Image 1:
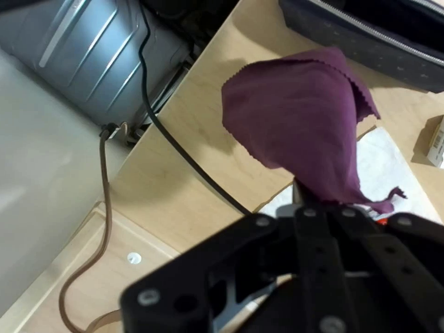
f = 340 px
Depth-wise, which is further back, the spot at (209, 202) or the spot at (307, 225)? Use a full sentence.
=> Out of the spot at (209, 202) and the spot at (307, 225), the one further from the camera is the spot at (209, 202).
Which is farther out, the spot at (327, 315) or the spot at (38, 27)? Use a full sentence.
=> Between the spot at (327, 315) and the spot at (38, 27), the object deeper in the scene is the spot at (38, 27).
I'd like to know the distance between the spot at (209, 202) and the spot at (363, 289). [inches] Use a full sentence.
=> The distance from the spot at (209, 202) to the spot at (363, 289) is 13.1 inches.
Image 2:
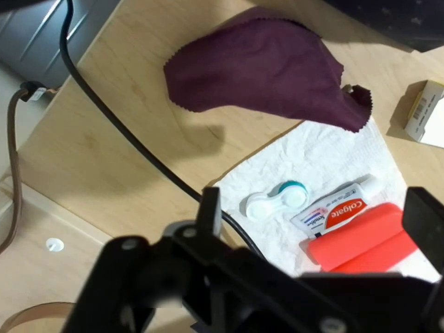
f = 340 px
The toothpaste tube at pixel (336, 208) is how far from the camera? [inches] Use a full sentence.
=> The scene depth at the toothpaste tube at pixel (336, 208) is 13.5 inches.
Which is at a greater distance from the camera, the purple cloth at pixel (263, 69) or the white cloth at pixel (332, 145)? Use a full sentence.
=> Looking at the purple cloth at pixel (263, 69) and the white cloth at pixel (332, 145), the one further back is the white cloth.
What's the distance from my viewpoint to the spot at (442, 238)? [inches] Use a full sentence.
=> The camera is separated from the spot at (442, 238) by 4.8 inches.
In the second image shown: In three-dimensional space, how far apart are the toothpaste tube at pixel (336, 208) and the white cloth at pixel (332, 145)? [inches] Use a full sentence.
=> From the toothpaste tube at pixel (336, 208) to the white cloth at pixel (332, 145) it is 2.7 inches.
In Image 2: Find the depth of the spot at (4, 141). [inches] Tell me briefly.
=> The spot at (4, 141) sits 29.0 inches from the camera.
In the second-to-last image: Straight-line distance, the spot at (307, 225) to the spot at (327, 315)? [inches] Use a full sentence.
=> The direct distance between the spot at (307, 225) and the spot at (327, 315) works out to 1.9 inches.
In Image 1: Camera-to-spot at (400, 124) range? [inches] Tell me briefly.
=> The depth of the spot at (400, 124) is 13.9 inches.
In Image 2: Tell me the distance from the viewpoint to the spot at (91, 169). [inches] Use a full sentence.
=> Measured from the camera, the spot at (91, 169) is 13.6 inches away.
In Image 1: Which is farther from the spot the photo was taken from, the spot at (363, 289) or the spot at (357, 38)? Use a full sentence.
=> For the spot at (363, 289) versus the spot at (357, 38), the deeper object is the spot at (357, 38).
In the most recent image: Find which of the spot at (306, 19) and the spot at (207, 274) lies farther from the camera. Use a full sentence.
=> Of the spot at (306, 19) and the spot at (207, 274), the one sitting further away is the spot at (306, 19).
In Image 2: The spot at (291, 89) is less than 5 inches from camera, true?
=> no
